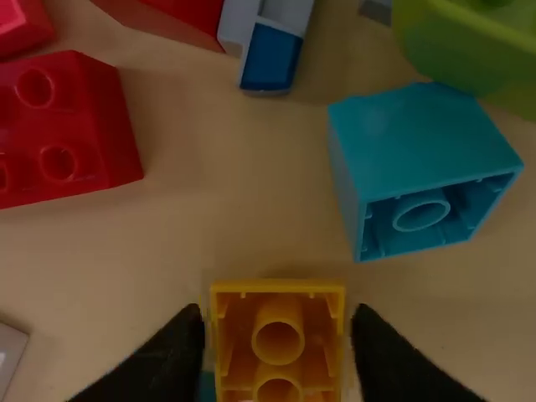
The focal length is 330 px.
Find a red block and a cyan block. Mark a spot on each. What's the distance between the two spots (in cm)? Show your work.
Red block: at (79, 126), depth ≈ 7.7 cm
Cyan block: at (423, 138), depth ≈ 7.0 cm
Offset across the image ≈ 7.8 cm
Depth offset = 7.7 − 7.0 = 0.7 cm
Total distance = √(offset across the image² + depth offset²) = √(7.8² + 0.7²) = 7.8 cm
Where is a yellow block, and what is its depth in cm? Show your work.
Pixel: (278, 287)
Edges: (210, 340), (342, 340)
Size in pixels = 342 − 210 = 132 px
Real size ≈ 3.4 cm
Depth = focal length × real size / size in pixels = 330 × 3.4 / 132 = 8.5 cm
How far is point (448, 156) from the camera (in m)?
0.07
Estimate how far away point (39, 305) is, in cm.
10.6
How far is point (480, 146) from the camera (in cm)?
6.6
